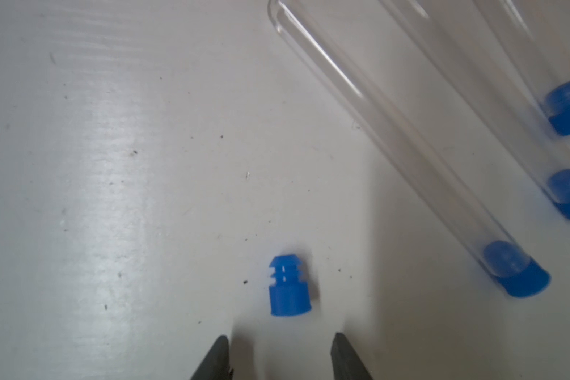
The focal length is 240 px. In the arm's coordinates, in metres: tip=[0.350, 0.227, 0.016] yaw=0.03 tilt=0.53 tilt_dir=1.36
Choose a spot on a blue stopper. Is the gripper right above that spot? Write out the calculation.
Blue stopper: at (290, 302)
Where the gripper would land: (273, 339)
Error right in the picture ≈ 0.006 m
Error up in the picture ≈ 0.018 m
Picture right, in the arm's axes = (cos(yaw), sin(yaw)) = (cos(0.03), sin(0.03)) = (1.000, 0.030)
Picture up, in the arm's axes = (-sin(yaw), cos(yaw)) = (-0.030, 1.000)
Move = error right * picture right + error up * picture up = 0.006 * (1.000, 0.030) + 0.018 * (-0.030, 1.000) = (0.005, 0.018) m
Target = tip + move = (0.350, 0.227) + (0.005, 0.018) = (0.355, 0.245) m
Length of the move = sqrt(0.005^2 + 0.018^2) = 0.019 m
Lined up (within 0.02 m)? 0.019 < 0.02, so yes
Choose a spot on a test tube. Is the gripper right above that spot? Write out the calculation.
Test tube: at (442, 190)
Where the gripper would land: (273, 339)
Error right in the picture ≈ 0.081 m
Error up in the picture ≈ 0.063 m
Picture right, in the arm's axes = (cos(yaw), sin(yaw)) = (cos(0.03), sin(0.03)) = (1.000, 0.030)
Picture up, in the arm's axes = (-sin(yaw), cos(yaw)) = (-0.030, 1.000)
Move = error right * picture right + error up * picture up = 0.081 * (1.000, 0.030) + 0.063 * (-0.030, 1.000) = (0.079, 0.065) m
Target = tip + move = (0.350, 0.227) + (0.079, 0.065) = (0.429, 0.292) m
Length of the move = sqrt(0.079^2 + 0.065^2) = 0.102 m
Lined up (within 0.02 m)? 0.102 >= 0.02, so no
